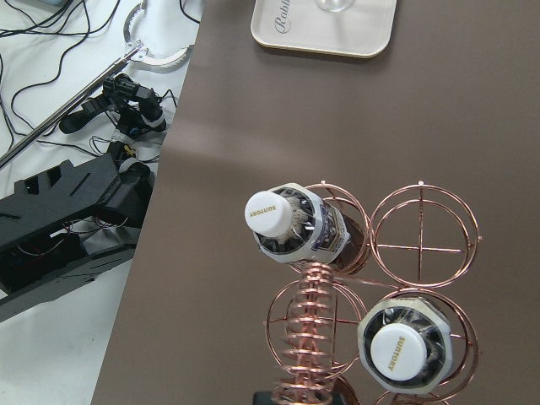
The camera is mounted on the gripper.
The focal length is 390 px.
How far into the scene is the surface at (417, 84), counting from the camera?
23.2 inches from the camera.
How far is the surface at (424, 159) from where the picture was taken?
Roughly 22.7 inches from the viewpoint.
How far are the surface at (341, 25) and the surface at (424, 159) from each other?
It's about 9.8 inches.
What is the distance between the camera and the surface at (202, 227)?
The surface at (202, 227) sits about 24.6 inches away.
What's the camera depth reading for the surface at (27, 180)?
The depth is 27.1 inches.
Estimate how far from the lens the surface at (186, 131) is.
It's 25.6 inches away.
